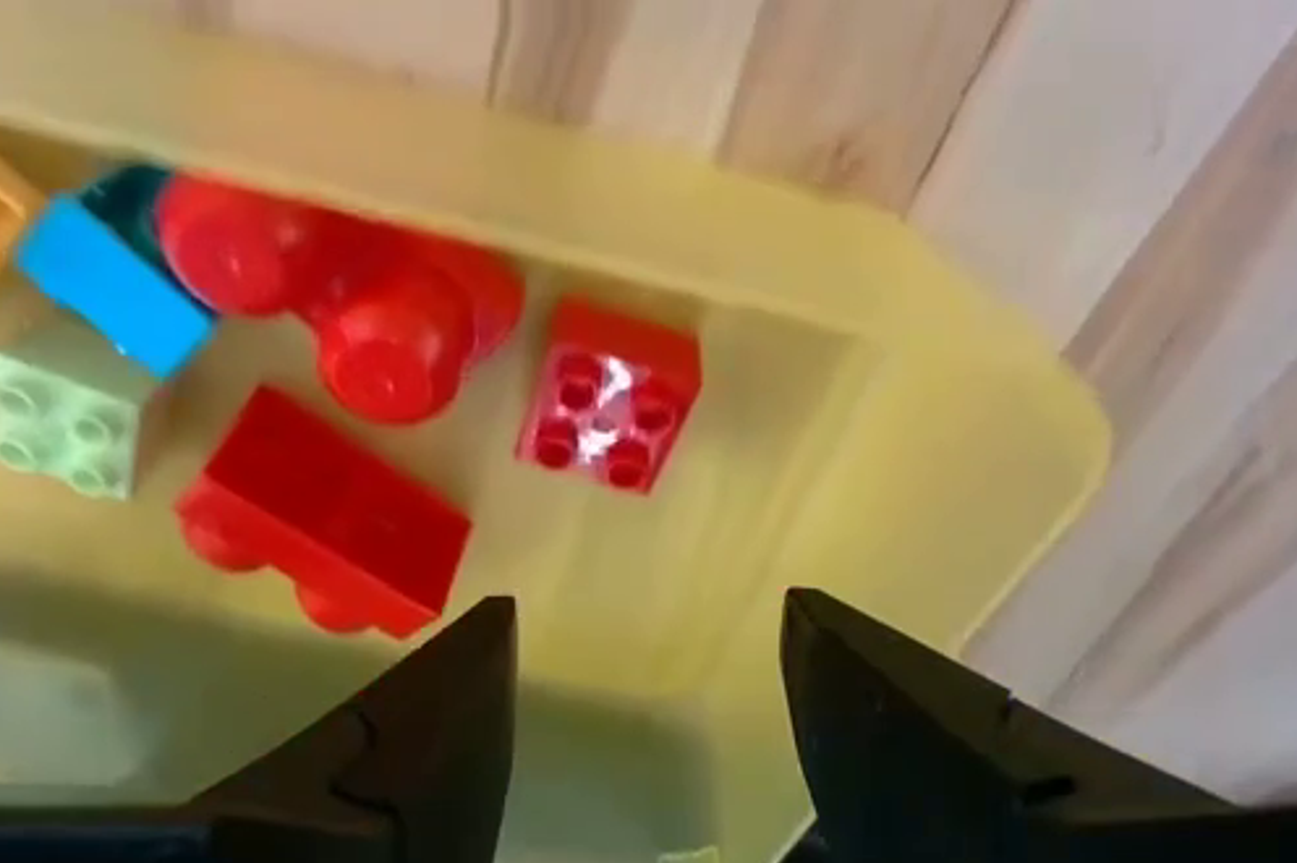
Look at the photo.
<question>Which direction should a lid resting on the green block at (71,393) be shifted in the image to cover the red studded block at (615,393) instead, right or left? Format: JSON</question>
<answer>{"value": "right"}</answer>
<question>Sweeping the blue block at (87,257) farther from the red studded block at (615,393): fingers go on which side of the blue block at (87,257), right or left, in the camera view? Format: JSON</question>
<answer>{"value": "right"}</answer>
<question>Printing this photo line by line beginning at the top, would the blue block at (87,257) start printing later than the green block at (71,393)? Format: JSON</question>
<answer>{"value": "no"}</answer>
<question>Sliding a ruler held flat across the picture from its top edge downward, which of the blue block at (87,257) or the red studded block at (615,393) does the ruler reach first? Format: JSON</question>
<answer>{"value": "the blue block"}</answer>
